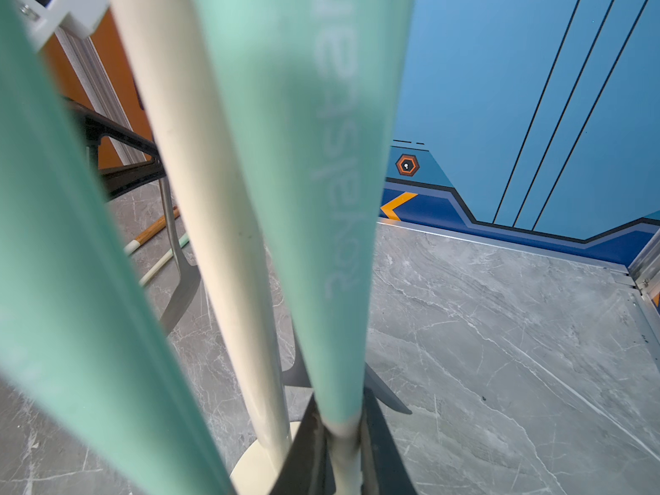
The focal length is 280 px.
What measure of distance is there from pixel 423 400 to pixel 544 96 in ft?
1.496

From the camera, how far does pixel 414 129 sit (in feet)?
1.696

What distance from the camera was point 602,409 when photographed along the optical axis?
13.03 inches

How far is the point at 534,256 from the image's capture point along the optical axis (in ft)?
1.703

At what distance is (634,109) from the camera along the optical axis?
387 mm

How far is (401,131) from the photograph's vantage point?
52.6 centimetres

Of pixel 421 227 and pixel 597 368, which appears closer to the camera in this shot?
pixel 597 368

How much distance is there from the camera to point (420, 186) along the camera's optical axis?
578mm

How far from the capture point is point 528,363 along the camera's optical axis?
0.376m

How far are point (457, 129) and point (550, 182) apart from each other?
0.190m

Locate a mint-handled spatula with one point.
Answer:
(320, 214)

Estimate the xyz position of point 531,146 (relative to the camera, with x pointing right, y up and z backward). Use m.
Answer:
(0.344, 0.160, -0.463)

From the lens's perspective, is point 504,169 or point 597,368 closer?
point 597,368

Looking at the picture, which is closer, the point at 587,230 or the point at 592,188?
the point at 592,188

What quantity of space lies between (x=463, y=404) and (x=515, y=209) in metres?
0.374

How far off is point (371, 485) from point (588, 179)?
610 mm

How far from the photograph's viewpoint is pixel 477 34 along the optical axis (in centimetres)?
40.4

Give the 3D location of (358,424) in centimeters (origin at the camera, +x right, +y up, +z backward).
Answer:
(0.8, -4.7, -8.0)
